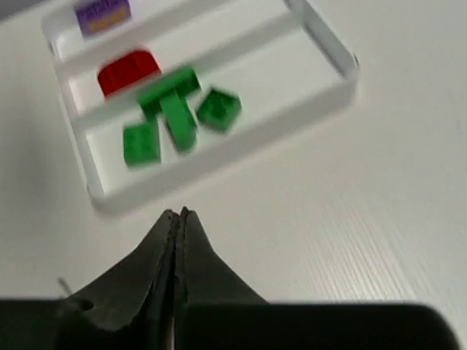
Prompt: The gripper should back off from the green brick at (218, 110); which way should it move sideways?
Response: left

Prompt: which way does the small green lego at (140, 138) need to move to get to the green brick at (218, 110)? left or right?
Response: right

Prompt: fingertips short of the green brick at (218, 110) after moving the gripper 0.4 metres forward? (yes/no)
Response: no

